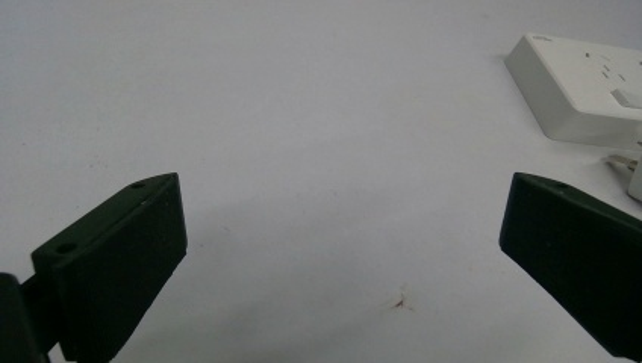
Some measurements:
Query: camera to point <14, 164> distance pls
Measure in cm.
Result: Point <14, 164> appears at a camera distance of 13.8 cm.
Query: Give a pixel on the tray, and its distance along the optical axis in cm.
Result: I can't see the tray here.
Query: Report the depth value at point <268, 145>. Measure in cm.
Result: The camera sees point <268, 145> at a depth of 16.8 cm.
